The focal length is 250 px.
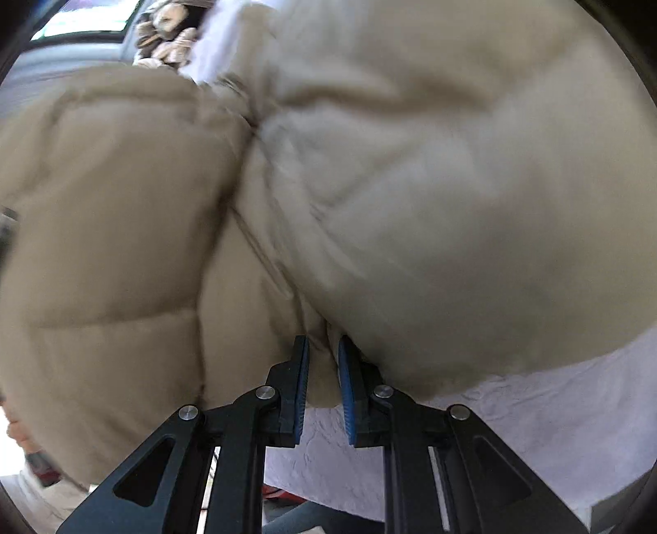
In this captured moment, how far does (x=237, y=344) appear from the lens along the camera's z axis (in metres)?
0.118

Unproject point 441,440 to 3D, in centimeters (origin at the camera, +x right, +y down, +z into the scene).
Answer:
(3.7, 4.9, 6.2)

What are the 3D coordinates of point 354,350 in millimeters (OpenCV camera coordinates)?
(13, 27, 101)

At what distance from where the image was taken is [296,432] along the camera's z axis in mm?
70

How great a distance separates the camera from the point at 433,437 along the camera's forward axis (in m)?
0.062

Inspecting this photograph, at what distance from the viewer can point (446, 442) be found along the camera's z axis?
0.199 ft

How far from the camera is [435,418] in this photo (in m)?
0.065

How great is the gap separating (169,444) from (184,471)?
12mm

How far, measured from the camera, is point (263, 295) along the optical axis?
11.7 cm

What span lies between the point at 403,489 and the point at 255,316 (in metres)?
0.096

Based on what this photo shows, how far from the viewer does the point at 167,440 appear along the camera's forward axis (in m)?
0.053

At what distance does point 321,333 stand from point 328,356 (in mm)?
11

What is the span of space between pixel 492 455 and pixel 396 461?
0.099 feet

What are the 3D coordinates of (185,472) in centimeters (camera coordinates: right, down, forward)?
(-3.6, 5.0, 4.6)

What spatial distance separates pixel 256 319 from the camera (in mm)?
117

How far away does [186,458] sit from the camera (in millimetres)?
49
